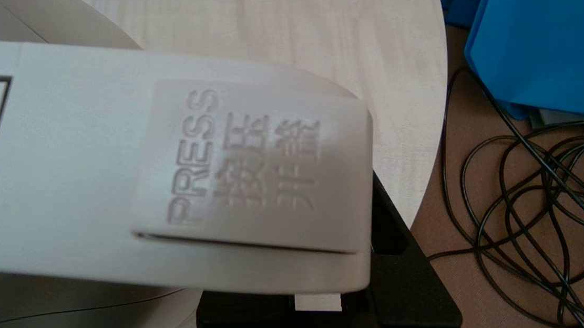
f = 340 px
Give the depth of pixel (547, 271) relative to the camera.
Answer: Its depth is about 49.0 cm.
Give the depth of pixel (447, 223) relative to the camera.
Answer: Its depth is about 50.8 cm.
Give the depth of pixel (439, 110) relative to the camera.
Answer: Its depth is about 23.1 cm.
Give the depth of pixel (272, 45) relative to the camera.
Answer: Its depth is about 24.4 cm.
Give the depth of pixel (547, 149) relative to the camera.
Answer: Its depth is about 52.7 cm.
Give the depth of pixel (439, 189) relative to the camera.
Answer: Its depth is about 51.8 cm.
